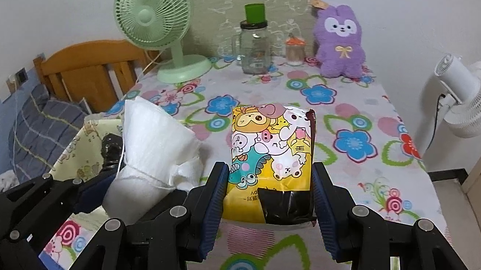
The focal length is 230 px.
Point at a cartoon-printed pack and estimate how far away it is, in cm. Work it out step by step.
Location: (273, 137)
Edges: (231, 161), (310, 165)
Size in pixels = √((310 − 231)² + (165 − 161)²) = 79 px
Physical size ≈ 4.1 cm
Distance = focal length × physical size ÷ size in pixels = 230 × 4.1 ÷ 79 = 11.9 cm
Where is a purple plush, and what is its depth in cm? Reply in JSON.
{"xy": [338, 30], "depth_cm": 55.3}
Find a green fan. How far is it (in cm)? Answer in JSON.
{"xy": [153, 2], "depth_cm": 42.3}
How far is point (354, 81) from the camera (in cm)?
56.2
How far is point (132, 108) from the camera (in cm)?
12.0
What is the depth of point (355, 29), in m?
0.557
